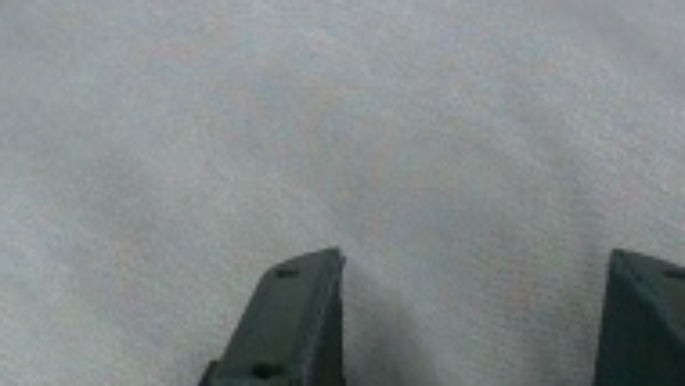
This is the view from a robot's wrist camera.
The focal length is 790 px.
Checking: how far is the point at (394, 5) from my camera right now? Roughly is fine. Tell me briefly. The point at (394, 5) lies at roughly 6 inches from the camera.
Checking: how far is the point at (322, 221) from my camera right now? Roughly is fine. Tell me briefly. The point at (322, 221) lies at roughly 4 inches from the camera.
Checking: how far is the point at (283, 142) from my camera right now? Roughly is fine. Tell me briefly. The point at (283, 142) lies at roughly 5 inches from the camera.
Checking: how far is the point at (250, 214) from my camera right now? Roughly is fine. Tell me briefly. The point at (250, 214) lies at roughly 4 inches from the camera.
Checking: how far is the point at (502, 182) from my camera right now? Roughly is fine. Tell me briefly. The point at (502, 182) lies at roughly 4 inches from the camera.
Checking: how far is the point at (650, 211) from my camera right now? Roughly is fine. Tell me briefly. The point at (650, 211) lies at roughly 4 inches from the camera.
